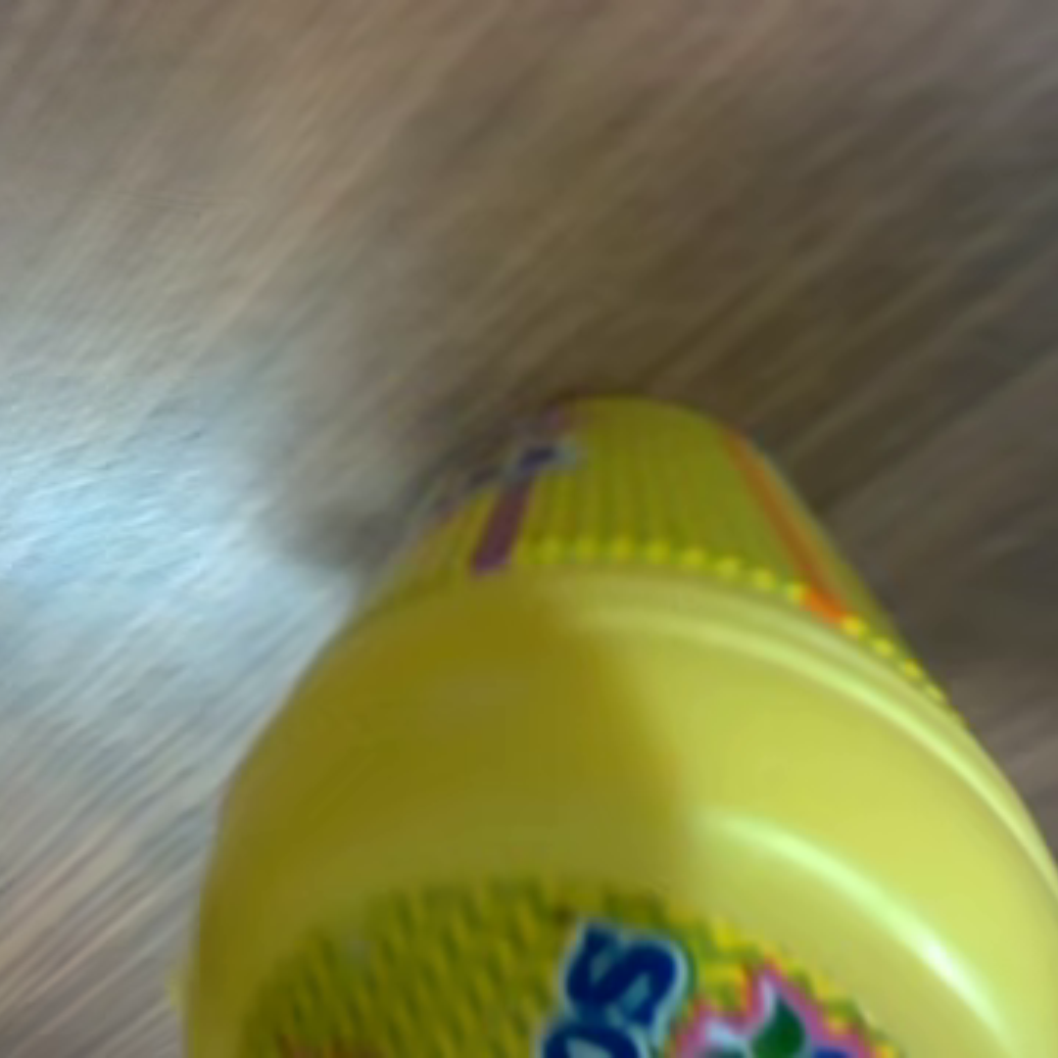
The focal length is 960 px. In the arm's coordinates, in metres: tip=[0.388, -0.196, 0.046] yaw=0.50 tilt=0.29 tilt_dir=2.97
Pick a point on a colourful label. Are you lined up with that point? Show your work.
Colourful label: pixel (618, 985)
Where the gripper would land: (466, 651)
Error right in the picture: about 0.022 m
Error up in the picture: about 0.023 m, ignoring height (the point only appears below the landing spot because of the viewpoint)
Picture right, in the arm's axes = (cos(yaw), sin(yaw)) = (cos(0.50), sin(0.50)) = (0.878, 0.479)
Picture up, in the arm's axes = (-sin(yaw), cos(yaw)) = (-0.479, 0.878)
Move = error right * picture right + error up * picture up = 0.022 * (0.878, 0.479) + 0.023 * (-0.479, 0.878) = (0.008, 0.031) m
Goal = tip + move = (0.388, -0.196) + (0.008, 0.031) = (0.396, -0.165) m
Length of the move = sqrt(0.008^2 + 0.031^2) = 0.032 m
Lined up (within 0.02 m)? 0.032 >= 0.02, so no
